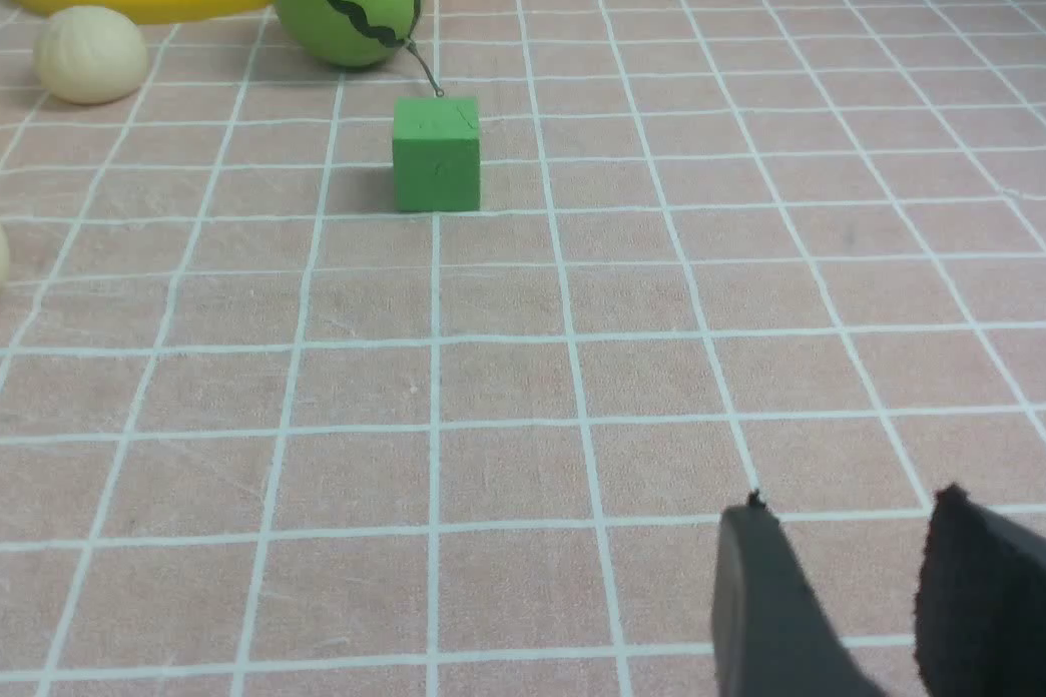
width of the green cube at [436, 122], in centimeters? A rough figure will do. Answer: Approximately 3 cm
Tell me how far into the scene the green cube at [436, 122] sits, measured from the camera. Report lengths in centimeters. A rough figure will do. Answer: Approximately 37 cm
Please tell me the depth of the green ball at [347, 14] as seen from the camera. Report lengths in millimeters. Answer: Approximately 432 mm
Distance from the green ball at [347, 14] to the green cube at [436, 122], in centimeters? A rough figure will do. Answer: Approximately 11 cm
